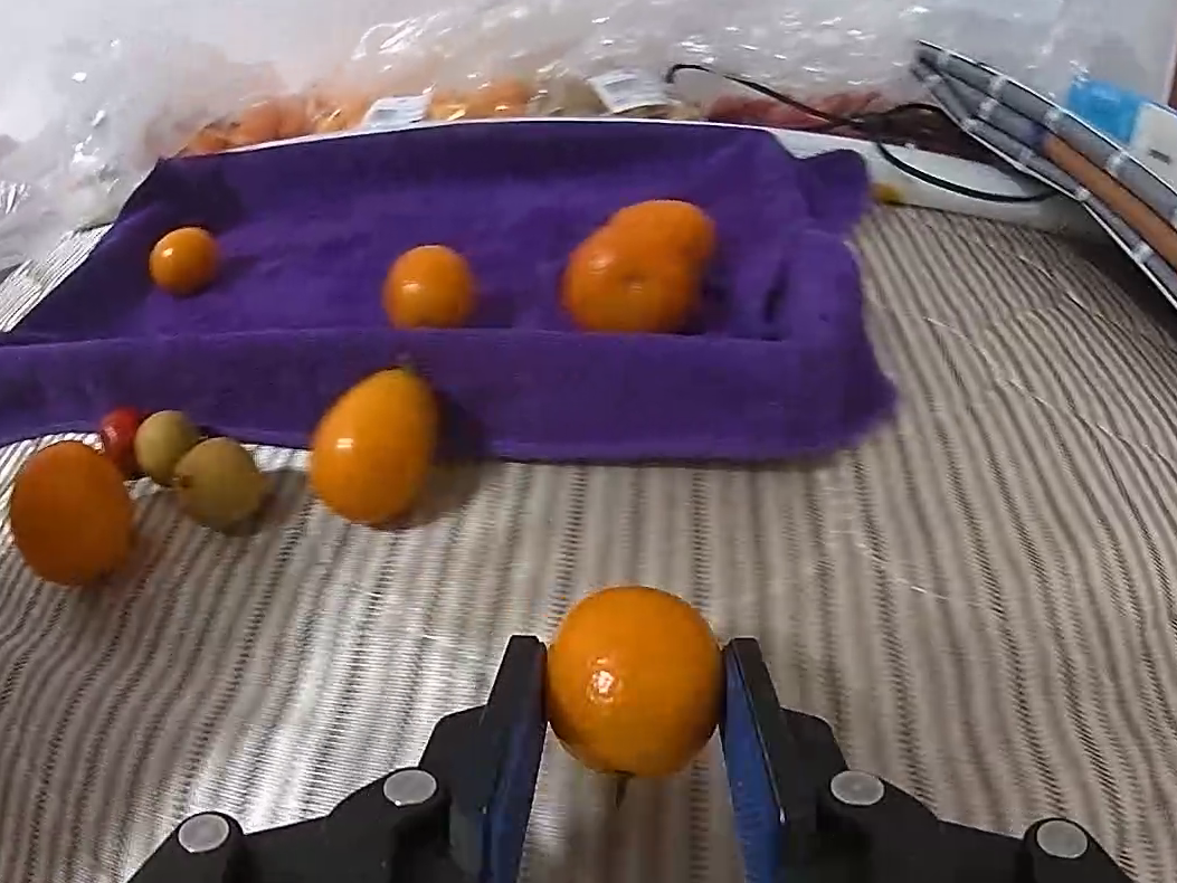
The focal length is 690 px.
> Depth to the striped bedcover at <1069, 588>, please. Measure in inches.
About 6.3 inches
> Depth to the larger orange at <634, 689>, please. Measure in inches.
About 3.8 inches
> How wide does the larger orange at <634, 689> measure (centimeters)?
About 2.7 centimeters
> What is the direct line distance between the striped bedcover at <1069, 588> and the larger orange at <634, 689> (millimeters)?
About 135 millimeters
